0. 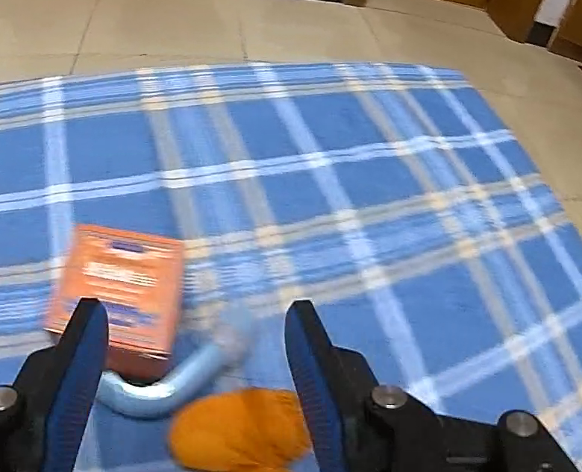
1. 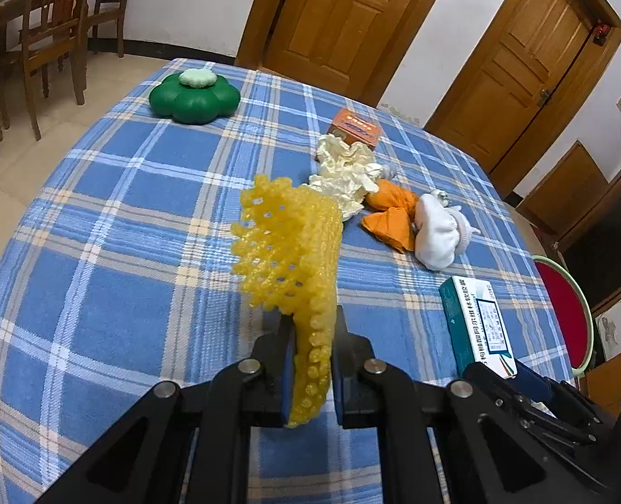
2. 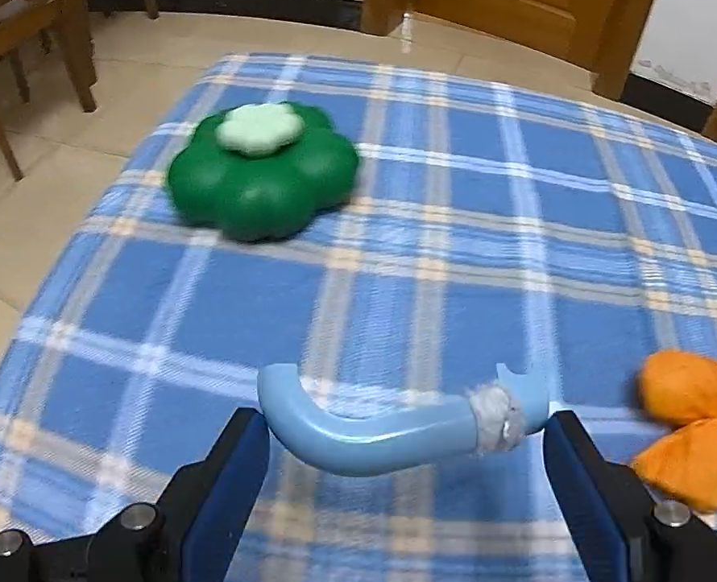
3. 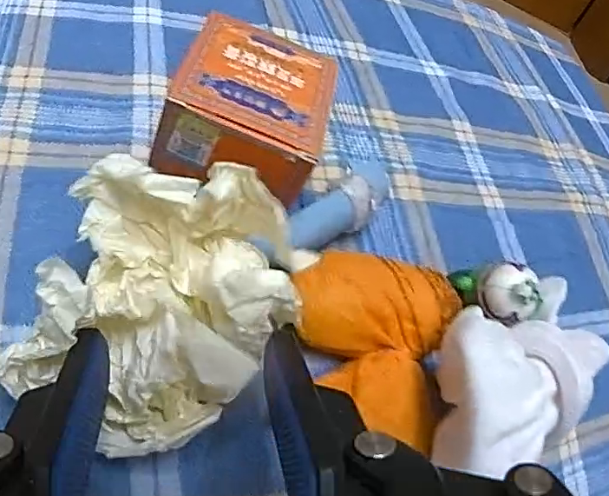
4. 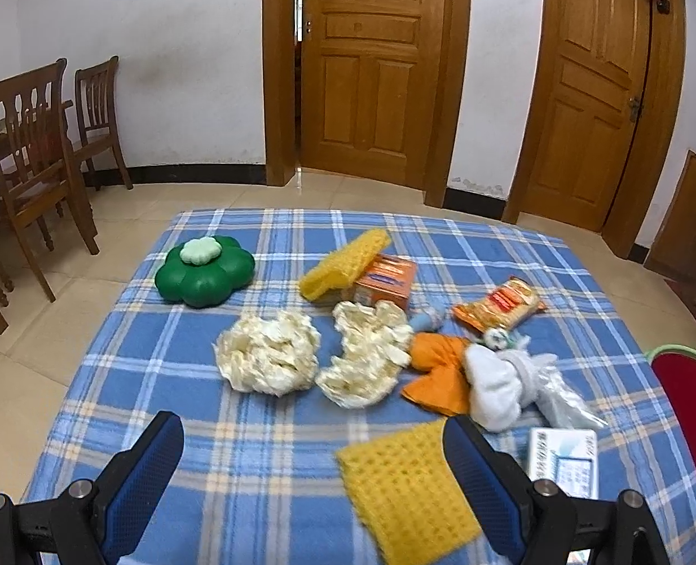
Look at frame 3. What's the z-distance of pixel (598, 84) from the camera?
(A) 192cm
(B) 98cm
A
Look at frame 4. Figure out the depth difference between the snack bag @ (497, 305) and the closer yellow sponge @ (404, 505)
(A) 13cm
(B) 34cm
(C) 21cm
A
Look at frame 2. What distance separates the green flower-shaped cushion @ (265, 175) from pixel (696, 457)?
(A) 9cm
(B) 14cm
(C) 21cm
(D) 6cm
C
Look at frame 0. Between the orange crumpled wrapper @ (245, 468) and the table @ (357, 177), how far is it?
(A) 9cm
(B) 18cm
B
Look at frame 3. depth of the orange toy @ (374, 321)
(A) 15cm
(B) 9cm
A
